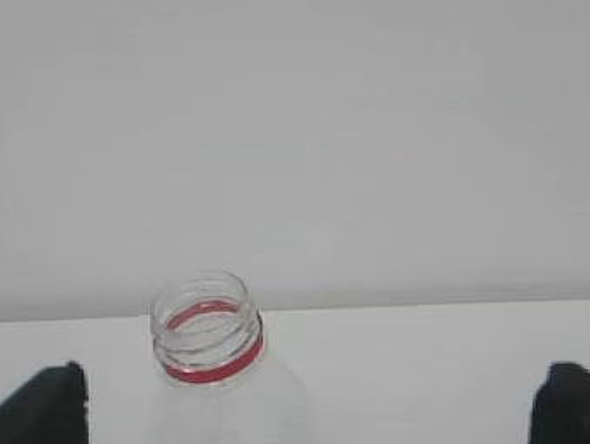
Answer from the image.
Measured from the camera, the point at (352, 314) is 54.4 cm away.
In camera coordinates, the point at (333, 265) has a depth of 55.5 cm.
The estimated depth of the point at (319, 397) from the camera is 49.1 cm.
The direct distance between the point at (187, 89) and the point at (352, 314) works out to 17.7 cm.
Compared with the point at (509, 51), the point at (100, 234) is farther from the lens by 10.3 cm.
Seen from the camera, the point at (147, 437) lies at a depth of 48.6 cm.
